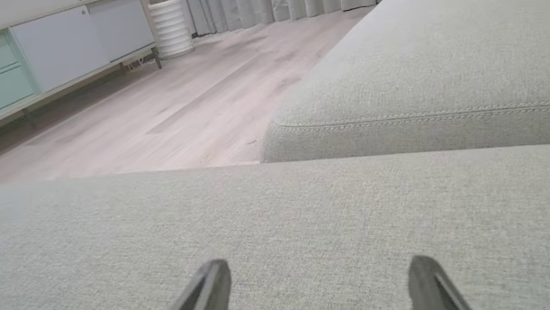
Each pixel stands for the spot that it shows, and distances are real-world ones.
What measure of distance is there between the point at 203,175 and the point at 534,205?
264mm

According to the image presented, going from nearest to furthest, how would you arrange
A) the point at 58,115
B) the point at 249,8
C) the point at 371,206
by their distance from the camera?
the point at 371,206 → the point at 58,115 → the point at 249,8

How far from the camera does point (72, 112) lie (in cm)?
266.3

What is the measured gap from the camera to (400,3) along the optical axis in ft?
3.399

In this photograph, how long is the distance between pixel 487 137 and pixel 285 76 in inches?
72.02

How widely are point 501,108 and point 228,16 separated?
12.874 ft

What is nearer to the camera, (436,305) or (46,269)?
(436,305)

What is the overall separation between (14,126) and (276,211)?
278.1 cm

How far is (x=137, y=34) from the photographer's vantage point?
10.131 ft

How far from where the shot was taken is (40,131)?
2.439 meters

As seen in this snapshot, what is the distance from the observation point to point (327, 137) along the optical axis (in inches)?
21.59

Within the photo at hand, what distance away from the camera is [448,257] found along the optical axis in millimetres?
193

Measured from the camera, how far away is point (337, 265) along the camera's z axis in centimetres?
20.8

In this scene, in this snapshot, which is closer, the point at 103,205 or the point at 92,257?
the point at 92,257

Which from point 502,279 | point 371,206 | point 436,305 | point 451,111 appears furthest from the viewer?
point 451,111

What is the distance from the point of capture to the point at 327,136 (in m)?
0.549

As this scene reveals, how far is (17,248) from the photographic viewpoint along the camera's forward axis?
1.068 feet

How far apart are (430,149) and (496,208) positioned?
27.9 cm

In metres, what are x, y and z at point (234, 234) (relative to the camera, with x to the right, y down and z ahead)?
(-0.024, 0.047, 0.261)

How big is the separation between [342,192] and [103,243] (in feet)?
0.528

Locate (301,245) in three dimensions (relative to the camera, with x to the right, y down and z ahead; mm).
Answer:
(14, 48, 233)

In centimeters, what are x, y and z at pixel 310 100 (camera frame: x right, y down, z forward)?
(4.7, -7.0, 60.0)

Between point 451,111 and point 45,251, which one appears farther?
point 451,111
